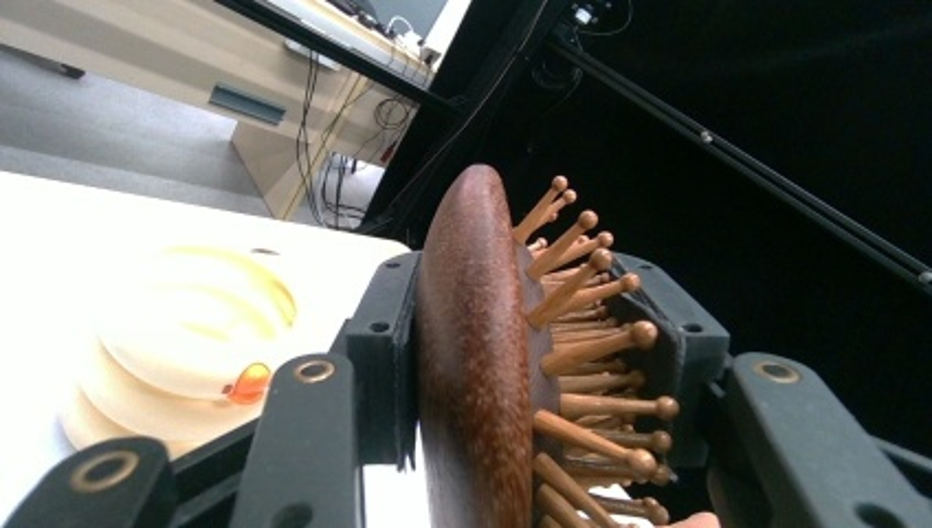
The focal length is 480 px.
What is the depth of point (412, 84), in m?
1.282
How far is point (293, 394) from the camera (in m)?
0.066
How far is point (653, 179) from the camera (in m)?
1.239
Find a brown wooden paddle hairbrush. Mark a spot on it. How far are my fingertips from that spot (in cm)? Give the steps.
Where the fingertips would meet: at (507, 295), depth ≈ 11.4 cm
Brown wooden paddle hairbrush: at (484, 324), depth ≈ 7.3 cm
Forward = object depth - fingertip depth = 7.3 - 11.4 = -4.1 cm
Right of the fingertips ≈ -0.7 cm
Down from the fingertips ≈ 0.2 cm
Distance = √(forward² + right² + down²) = √((-4.1)² + (-0.7)² + 0.2²) = 4.2 cm
